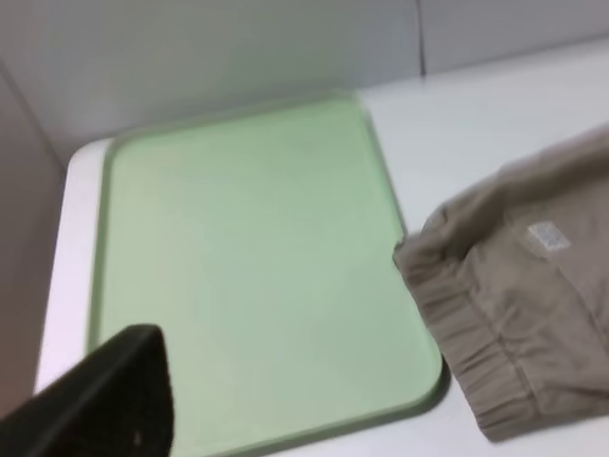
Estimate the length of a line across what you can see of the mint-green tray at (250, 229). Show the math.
True size ≈ 24.9 cm
Edge pixels: (90, 322), (396, 241)
Size in pixels = √((396 − 90)² + (322 − 241)²) = 317 px
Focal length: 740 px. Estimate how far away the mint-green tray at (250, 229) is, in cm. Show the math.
Distance = focal length × true size ÷ size in pixels = 740 × 24.9 ÷ 317 = 58.1 cm
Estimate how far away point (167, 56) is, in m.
0.71
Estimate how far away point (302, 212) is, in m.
0.65
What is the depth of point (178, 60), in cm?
72.0
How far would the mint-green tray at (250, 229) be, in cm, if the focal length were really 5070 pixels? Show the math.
Distance = focal length × true size ÷ size in pixels = 5070 × 24.9 ÷ 317 = 398.2 cm
